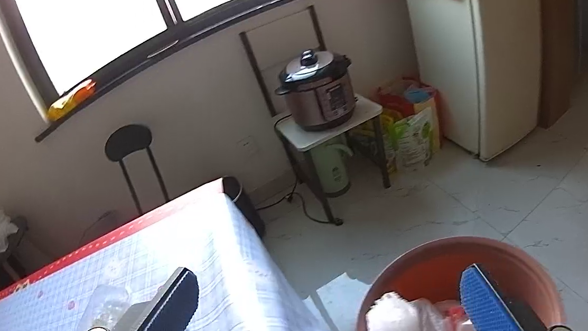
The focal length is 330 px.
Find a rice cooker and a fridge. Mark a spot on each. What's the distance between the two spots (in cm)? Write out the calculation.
Rice cooker: pixel (316, 84), depth ≈ 114.7 cm
Fridge: pixel (477, 43), depth ≈ 114.2 cm
Gap in the image plane ≈ 67.8 cm
Depth gap = 114.7 − 114.2 = 0.5 cm
Total distance = √(gap in the image plane² + depth gap²) = √(67.8² + 0.5²) = 67.8 cm
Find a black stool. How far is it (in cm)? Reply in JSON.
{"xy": [131, 139], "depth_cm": 109.5}
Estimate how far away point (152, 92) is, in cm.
122.8
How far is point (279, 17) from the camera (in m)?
1.334
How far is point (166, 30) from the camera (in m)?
1.241
